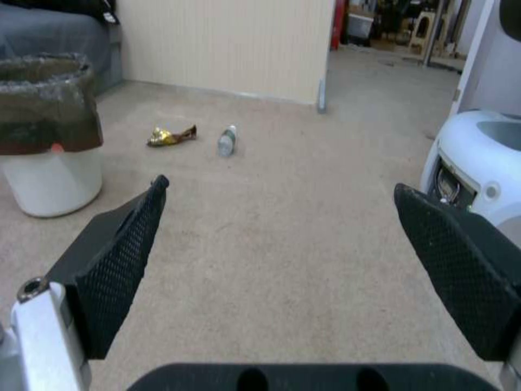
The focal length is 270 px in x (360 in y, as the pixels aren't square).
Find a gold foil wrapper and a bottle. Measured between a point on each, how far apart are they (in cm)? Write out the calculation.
Gold foil wrapper: at (161, 137), depth ≈ 99.2 cm
Bottle: at (228, 137), depth ≈ 98.0 cm
Gap in the image plane ≈ 25.1 cm
Depth gap = 99.2 − 98.0 = 1.2 cm
Total distance = √(gap in the image plane² + depth gap²) = √(25.1² + 1.2²) = 25.1 cm
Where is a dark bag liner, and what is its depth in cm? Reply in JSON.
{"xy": [48, 103], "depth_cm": 57.0}
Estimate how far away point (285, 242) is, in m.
0.671
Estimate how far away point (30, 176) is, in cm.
62.0
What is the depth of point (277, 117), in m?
1.342
